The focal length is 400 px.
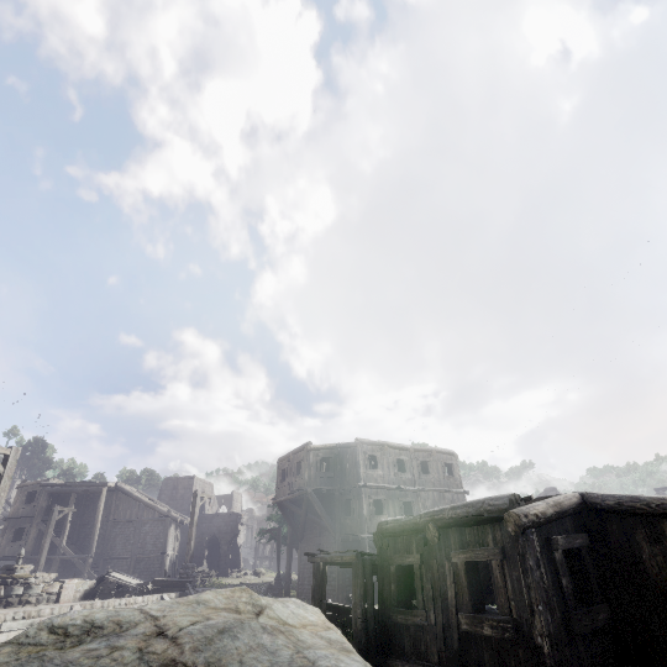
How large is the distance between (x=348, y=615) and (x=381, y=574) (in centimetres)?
422

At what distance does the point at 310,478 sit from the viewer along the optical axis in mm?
24295

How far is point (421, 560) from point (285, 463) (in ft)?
65.5

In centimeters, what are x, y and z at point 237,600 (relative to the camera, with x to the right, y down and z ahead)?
(-129, 368, 510)

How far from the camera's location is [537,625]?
6.18m

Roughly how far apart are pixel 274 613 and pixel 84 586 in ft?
53.5

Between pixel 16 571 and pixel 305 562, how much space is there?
15.8m

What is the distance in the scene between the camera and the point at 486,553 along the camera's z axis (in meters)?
7.36

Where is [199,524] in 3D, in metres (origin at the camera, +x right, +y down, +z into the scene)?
(-16.20, 23.74, 46.47)

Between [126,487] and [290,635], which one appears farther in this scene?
[126,487]

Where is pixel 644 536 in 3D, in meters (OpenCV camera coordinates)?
(5.96, 3.99, 7.20)

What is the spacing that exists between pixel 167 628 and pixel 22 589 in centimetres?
1560

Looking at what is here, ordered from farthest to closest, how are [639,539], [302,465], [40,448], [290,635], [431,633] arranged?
[40,448], [302,465], [431,633], [639,539], [290,635]

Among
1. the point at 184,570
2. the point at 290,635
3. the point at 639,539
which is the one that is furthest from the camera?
the point at 184,570

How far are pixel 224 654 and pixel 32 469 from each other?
94.4m

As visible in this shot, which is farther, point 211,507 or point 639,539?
point 211,507

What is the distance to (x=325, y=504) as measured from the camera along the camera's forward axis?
25.5 meters

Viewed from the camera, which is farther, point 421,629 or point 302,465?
point 302,465

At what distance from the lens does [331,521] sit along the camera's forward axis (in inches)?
928

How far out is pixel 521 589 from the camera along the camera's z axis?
261 inches

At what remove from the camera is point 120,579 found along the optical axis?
1710 centimetres

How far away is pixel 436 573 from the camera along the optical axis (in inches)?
329

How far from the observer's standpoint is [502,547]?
717 centimetres
